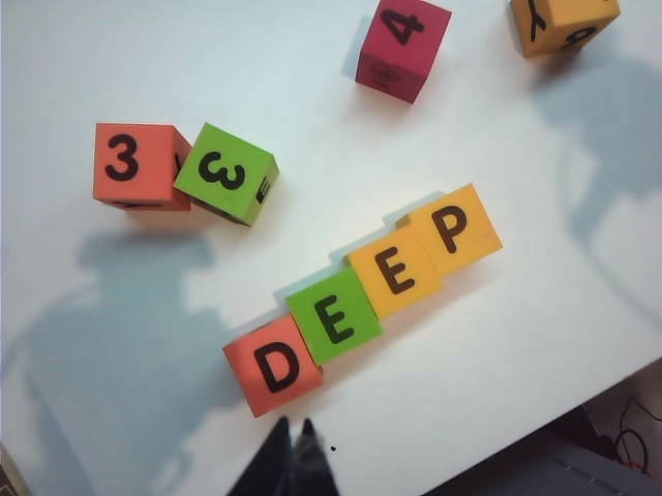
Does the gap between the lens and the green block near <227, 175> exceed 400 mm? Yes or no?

No

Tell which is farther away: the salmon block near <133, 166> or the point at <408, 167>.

The point at <408, 167>

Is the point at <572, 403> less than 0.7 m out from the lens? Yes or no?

Yes

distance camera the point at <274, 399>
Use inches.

Around 12.1 in

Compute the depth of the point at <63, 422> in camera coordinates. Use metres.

Around 0.349 m

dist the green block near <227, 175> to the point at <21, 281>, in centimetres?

Around 18.3 cm

